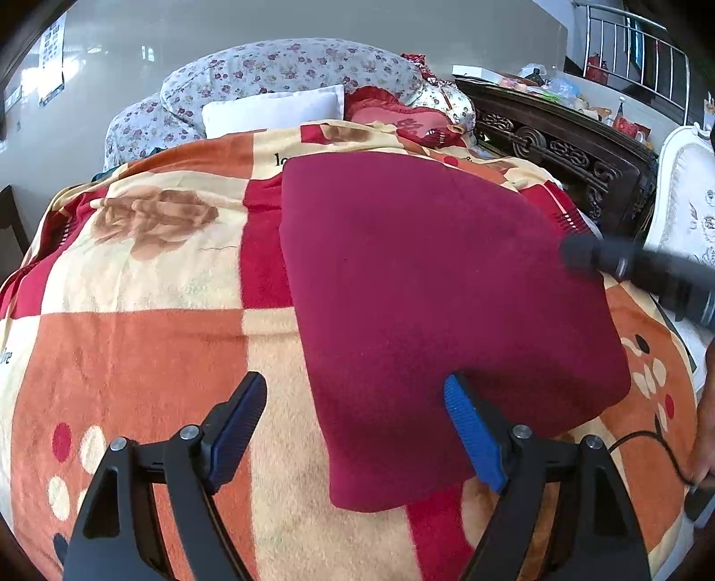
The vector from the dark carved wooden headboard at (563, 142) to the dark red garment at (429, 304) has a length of 104.3 centimetres.
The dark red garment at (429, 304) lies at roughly 12.8 centimetres from the camera.
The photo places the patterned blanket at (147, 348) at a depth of 15.6 centimetres.
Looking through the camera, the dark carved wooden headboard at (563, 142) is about 64.4 centimetres away.
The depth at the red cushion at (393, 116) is 69.0 centimetres.
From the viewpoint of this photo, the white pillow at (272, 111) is 57.2 centimetres away.
